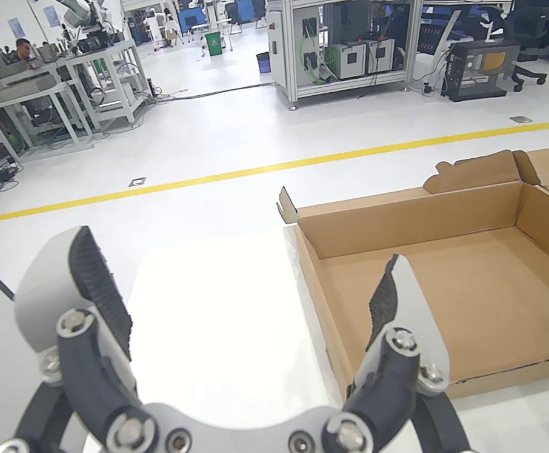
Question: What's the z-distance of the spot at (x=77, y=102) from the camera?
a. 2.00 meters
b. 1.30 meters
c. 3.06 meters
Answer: c

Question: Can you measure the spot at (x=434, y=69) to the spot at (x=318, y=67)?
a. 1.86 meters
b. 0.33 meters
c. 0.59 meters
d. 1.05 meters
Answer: d

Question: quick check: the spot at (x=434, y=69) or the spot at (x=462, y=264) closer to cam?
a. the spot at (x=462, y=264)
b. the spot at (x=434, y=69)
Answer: a

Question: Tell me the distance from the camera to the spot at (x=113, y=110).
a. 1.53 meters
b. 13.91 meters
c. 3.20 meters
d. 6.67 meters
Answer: c

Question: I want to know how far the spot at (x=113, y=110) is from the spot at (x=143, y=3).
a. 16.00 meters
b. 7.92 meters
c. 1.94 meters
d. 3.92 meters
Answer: d

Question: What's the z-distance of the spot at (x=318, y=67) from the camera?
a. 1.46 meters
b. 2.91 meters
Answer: b

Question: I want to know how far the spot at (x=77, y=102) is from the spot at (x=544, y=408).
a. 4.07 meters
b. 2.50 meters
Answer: a

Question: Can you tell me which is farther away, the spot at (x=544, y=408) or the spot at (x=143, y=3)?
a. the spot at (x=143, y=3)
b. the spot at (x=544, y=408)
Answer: a

